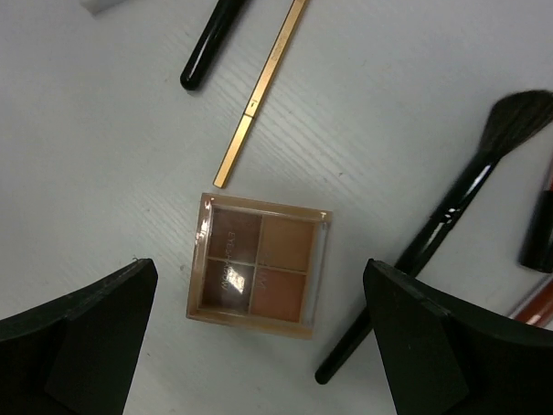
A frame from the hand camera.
> How far in the gripper's pointing direction does the tan pencil at (x=260, y=86) lie beyond the fingertips?
8.8 centimetres
> How much does the wrist need to advance for the fingertips to be even with the black brush at (x=443, y=228)?
2.8 centimetres
> Does the ray from the fingers go within 2 centimetres of the tan pencil at (x=260, y=86)? True or false?
False
> how much distance between gripper fingers and the brown palette at (x=260, y=264)
4.1 centimetres
